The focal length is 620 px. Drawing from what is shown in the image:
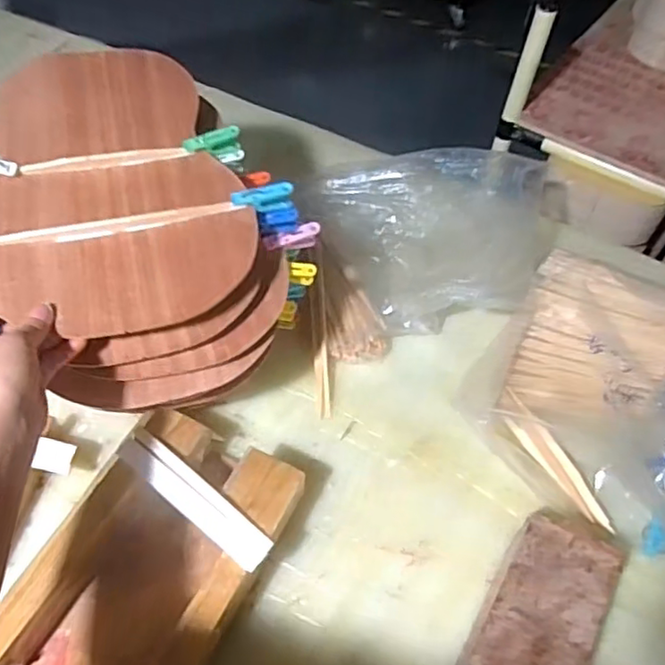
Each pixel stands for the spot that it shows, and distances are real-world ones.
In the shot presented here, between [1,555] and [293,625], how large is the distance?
0.278 metres

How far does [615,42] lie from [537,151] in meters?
0.367

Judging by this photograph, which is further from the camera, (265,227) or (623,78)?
(623,78)

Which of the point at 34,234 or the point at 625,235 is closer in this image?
the point at 34,234

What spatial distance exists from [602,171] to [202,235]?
0.700m

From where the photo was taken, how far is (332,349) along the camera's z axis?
74.3 cm

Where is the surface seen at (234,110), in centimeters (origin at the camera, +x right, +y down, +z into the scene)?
(-17.2, -38.3, 108.7)

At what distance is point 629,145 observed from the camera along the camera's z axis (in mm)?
1011

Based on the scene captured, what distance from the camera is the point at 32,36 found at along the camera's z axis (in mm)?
1183

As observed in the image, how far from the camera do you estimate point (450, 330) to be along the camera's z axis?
797mm

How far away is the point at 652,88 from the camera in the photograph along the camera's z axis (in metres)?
1.134

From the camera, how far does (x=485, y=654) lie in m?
0.502

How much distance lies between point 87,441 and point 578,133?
845mm

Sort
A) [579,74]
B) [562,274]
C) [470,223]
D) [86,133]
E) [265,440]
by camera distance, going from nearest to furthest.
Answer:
[86,133]
[265,440]
[562,274]
[470,223]
[579,74]

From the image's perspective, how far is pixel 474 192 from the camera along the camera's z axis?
0.851 meters

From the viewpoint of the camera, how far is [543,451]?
0.688m

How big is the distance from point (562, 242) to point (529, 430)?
33.8 cm

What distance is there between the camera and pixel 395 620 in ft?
1.875

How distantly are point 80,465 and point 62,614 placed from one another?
0.156 metres

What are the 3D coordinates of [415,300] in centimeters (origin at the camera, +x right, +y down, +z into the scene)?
(9.3, -3.6, 73.1)

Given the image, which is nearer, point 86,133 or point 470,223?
point 86,133

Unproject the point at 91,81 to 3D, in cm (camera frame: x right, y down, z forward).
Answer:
(-24.3, -25.1, 62.2)

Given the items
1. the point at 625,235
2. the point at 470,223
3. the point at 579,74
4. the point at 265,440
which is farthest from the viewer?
the point at 579,74
